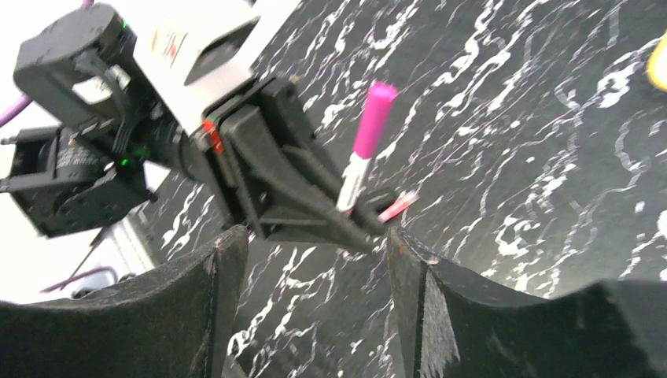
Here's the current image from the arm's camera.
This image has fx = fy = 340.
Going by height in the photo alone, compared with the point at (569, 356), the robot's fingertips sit higher.
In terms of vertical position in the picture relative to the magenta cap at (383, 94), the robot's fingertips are further down.
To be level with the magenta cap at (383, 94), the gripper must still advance 47 millimetres.
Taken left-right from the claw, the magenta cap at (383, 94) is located 30 millimetres to the right.
